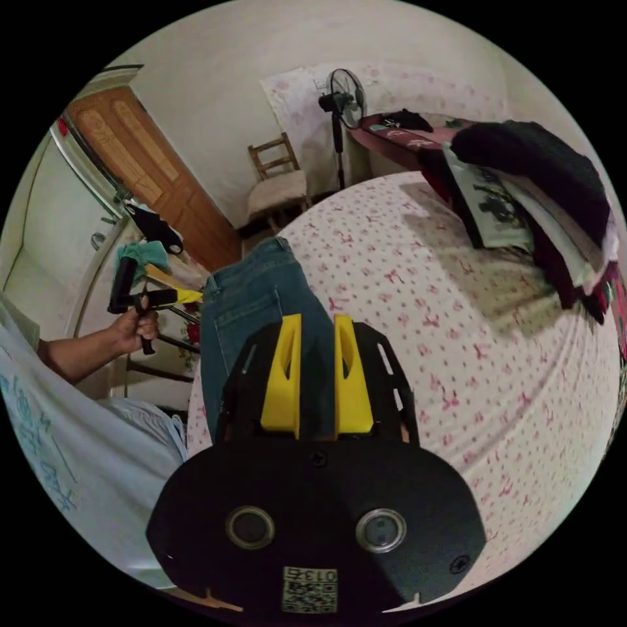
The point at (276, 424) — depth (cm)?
Roughly 5.9 cm

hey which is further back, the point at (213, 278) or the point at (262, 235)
The point at (262, 235)

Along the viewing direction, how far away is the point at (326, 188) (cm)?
Roughly 143.2 cm

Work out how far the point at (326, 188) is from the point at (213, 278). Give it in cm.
Roughly 158.8 cm

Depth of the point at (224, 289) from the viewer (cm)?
Roughly 32.0 cm

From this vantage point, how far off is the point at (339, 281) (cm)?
Roughly 30.5 cm

